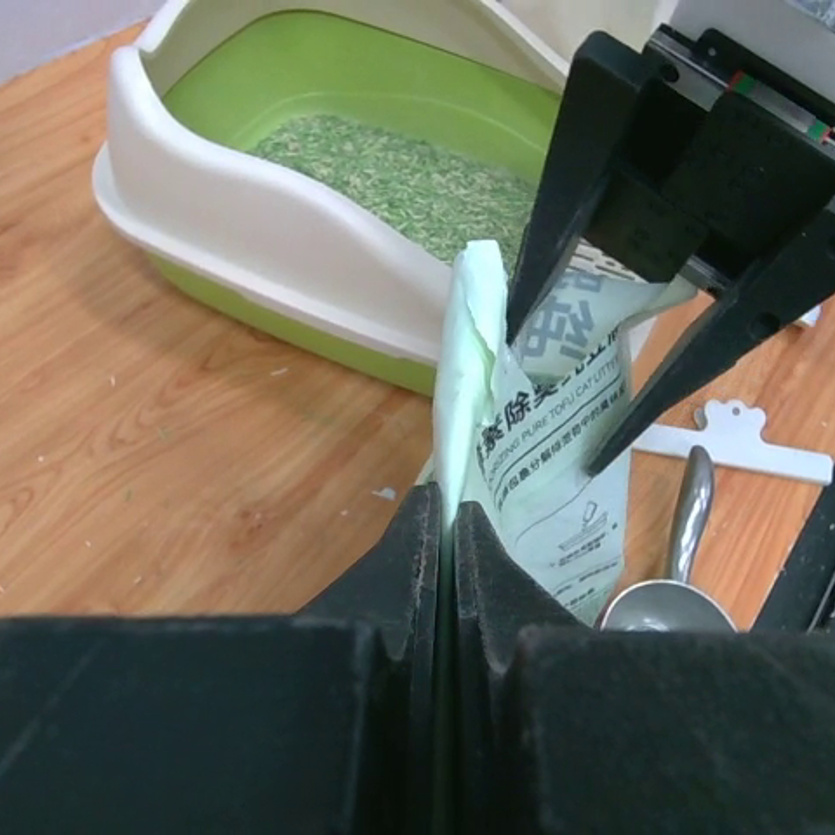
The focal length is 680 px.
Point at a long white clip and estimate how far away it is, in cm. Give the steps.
Location: (731, 425)
Opposite edges: (732, 466), (743, 404)
Size in the image = sqrt((743 - 732)^2 + (466 - 404)^2) = 63 px
Real size ≈ 4.5 cm
Depth = focal length * real size / size in the image = 680 * 4.5 / 63 = 48.6 cm
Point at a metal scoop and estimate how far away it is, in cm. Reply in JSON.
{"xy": [670, 604], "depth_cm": 38.2}
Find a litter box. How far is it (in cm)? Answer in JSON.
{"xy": [249, 233], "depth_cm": 36.9}
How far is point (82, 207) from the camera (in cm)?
50.3
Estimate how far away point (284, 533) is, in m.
0.403
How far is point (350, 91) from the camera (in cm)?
56.6
